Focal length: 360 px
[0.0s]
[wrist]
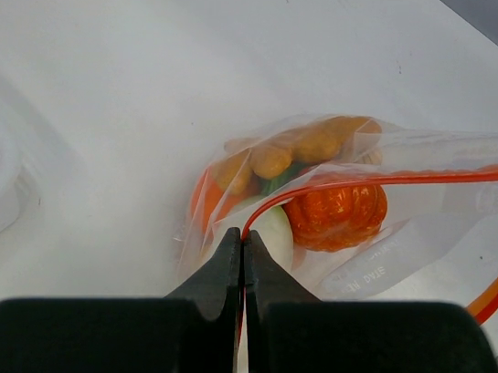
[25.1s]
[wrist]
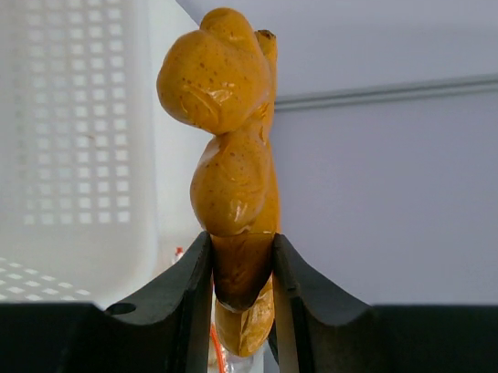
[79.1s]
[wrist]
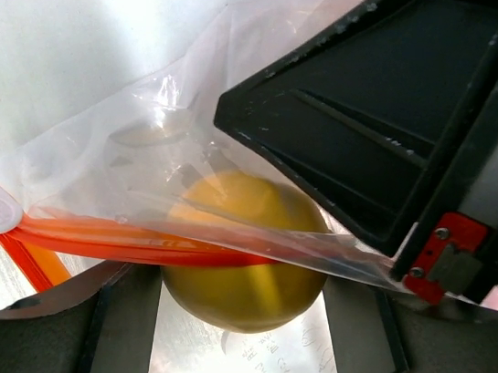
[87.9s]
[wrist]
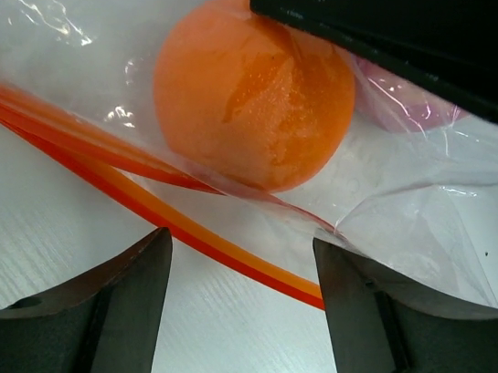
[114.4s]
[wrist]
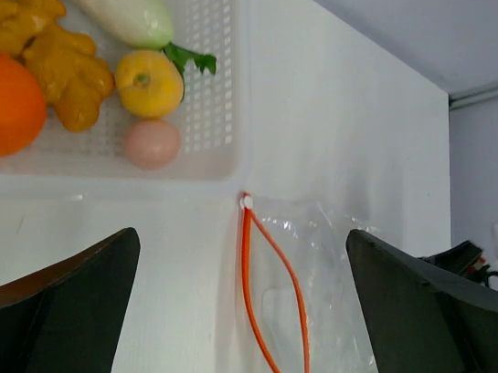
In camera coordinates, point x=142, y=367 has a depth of 13.3 inches.
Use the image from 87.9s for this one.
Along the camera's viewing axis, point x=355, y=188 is 8.3 inches out.
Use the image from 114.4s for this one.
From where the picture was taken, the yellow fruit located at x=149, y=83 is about 12.2 inches away.
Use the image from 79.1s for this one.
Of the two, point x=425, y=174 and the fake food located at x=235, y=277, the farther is the fake food located at x=235, y=277.
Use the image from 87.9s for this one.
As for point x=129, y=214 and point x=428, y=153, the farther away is point x=428, y=153.
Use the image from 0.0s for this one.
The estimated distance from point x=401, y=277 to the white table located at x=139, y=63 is 15.1 inches.
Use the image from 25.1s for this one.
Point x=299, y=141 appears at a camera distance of 36.1 inches.
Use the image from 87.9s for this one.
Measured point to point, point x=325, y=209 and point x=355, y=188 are 0.9 inches apart.
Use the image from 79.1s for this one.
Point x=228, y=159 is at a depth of 6.1 inches.
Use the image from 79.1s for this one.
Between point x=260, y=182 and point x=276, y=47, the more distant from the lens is point x=276, y=47.
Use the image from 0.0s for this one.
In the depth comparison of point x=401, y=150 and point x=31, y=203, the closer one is point x=31, y=203.
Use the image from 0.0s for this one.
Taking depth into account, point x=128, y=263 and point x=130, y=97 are 7.6 inches apart.
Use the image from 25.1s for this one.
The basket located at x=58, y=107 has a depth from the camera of 9.6 inches.
